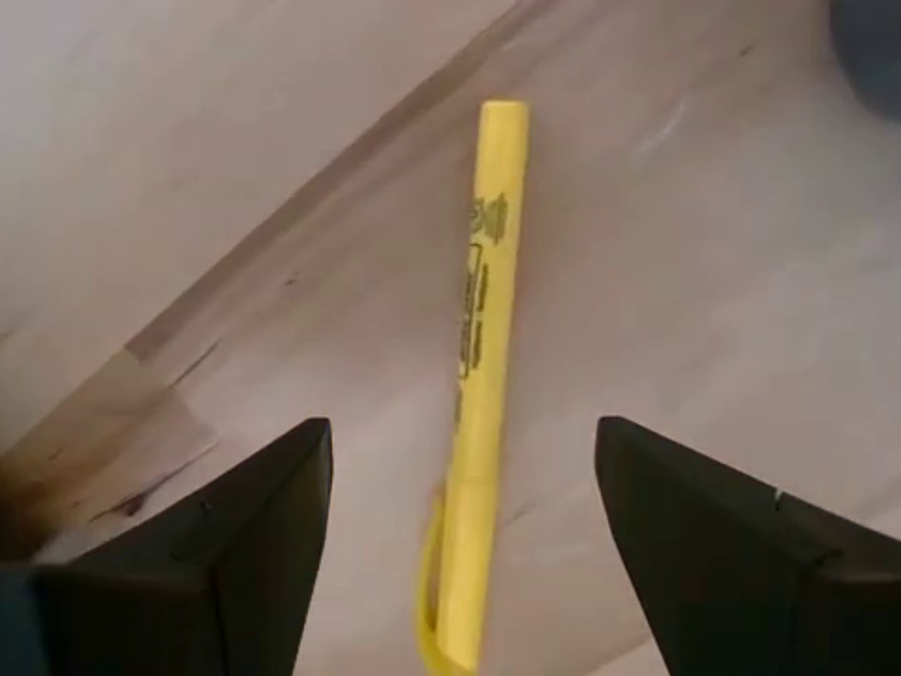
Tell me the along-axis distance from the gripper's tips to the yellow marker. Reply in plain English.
20 millimetres ahead.

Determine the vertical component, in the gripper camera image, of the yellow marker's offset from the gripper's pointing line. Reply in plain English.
That's 29 millimetres down, gripper frame.

